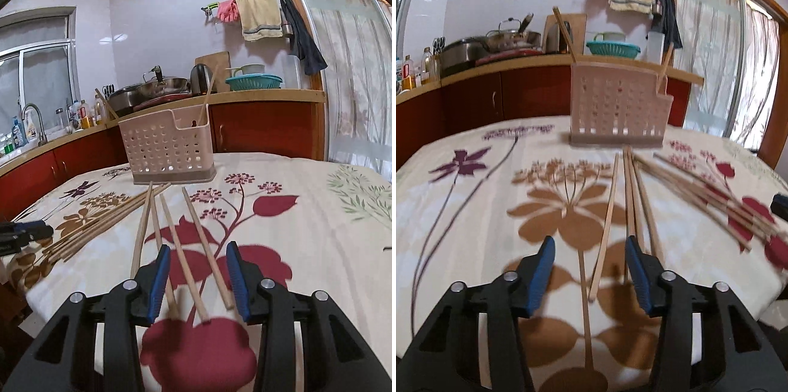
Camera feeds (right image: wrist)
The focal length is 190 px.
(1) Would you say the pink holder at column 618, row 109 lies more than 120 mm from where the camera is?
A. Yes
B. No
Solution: A
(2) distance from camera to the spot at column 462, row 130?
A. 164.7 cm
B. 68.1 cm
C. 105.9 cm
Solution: B
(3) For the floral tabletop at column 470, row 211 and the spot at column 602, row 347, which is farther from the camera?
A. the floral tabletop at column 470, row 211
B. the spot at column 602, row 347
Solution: A
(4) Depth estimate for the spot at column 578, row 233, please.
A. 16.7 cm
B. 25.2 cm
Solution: A
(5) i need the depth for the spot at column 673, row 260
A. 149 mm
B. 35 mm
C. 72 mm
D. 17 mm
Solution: A
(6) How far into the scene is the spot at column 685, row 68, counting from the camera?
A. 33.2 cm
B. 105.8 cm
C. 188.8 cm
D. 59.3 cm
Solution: B
